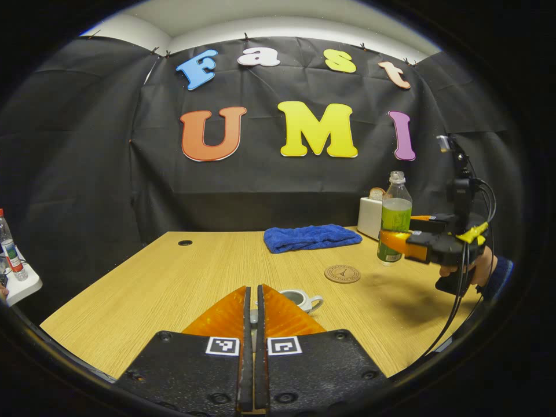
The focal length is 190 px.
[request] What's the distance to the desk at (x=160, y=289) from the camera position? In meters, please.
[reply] About 0.295 meters.
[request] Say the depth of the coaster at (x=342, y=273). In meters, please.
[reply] Depth: 0.408 meters.
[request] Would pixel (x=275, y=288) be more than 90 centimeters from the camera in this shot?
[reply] No
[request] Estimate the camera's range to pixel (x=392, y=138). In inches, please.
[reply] Approximately 28.2 inches.
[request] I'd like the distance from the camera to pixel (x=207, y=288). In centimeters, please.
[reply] Around 33.4 centimeters.
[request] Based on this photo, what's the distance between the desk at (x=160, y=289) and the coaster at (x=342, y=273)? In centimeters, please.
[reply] The distance is about 41.9 centimeters.
